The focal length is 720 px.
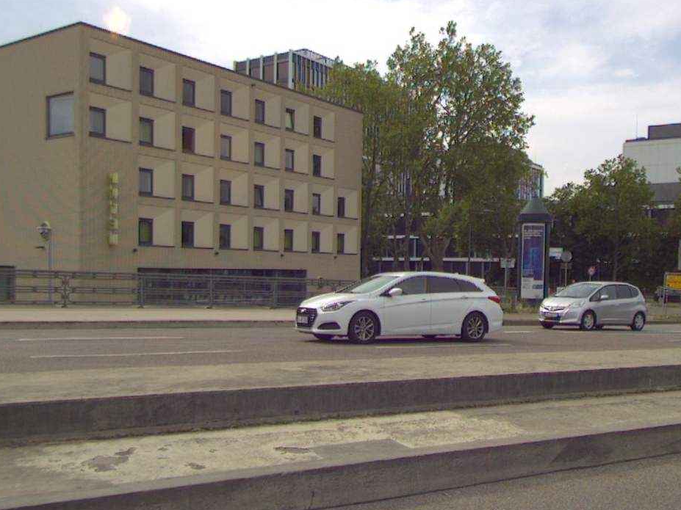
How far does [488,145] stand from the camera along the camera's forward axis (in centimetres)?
6319

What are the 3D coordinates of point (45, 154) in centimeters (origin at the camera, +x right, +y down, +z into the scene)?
(-1603, -522, 4016)

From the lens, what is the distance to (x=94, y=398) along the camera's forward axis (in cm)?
560

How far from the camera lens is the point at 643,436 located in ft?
21.0

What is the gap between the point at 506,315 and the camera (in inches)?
635

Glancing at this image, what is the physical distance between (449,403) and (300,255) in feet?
153

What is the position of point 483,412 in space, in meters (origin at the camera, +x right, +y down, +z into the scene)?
(1.31, 1.38, 6.50)

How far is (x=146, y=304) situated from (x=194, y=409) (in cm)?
1690

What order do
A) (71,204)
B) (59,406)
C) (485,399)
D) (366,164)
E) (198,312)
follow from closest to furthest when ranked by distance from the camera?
(59,406), (485,399), (198,312), (71,204), (366,164)

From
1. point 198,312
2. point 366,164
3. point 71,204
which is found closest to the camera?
point 198,312

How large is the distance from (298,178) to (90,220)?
58.1 ft

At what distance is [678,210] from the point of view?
251 feet

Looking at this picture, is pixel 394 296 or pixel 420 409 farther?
pixel 394 296

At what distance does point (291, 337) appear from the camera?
14053 mm

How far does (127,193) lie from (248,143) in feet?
34.5

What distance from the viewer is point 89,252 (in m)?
39.1

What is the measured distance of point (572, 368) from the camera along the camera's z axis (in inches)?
313

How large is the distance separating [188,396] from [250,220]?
4387 cm

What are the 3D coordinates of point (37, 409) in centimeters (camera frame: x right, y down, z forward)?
(-221, 108, 529)

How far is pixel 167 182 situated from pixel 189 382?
3886cm

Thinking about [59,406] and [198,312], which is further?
[198,312]

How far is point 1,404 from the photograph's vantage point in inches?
204
